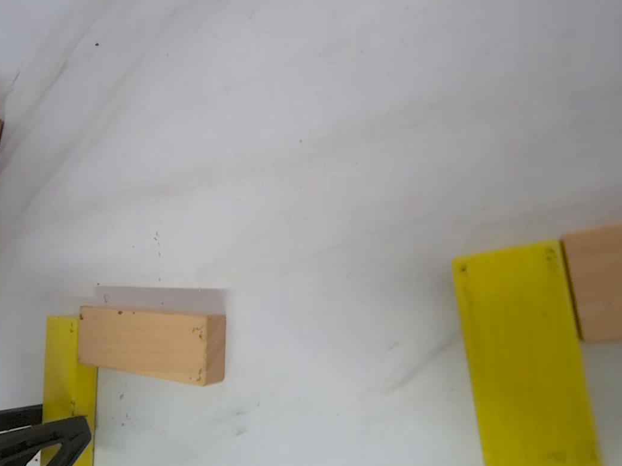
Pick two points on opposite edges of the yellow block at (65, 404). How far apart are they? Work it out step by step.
True size ≈ 3.0 cm
Opposite edges: (43, 404), (95, 404)
Size in pixels = 95 − 43 = 52 px
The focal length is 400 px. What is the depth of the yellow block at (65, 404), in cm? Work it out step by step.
Distance = focal length × true size ÷ size in pixels = 400 × 3.0 ÷ 52 = 23.1 cm
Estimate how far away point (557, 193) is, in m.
0.12
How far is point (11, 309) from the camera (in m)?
0.28
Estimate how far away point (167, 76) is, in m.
0.21
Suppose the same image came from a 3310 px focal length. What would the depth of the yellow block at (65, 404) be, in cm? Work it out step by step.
Distance = focal length × true size ÷ size in pixels = 3310 × 3.0 ÷ 52 = 191.0 cm
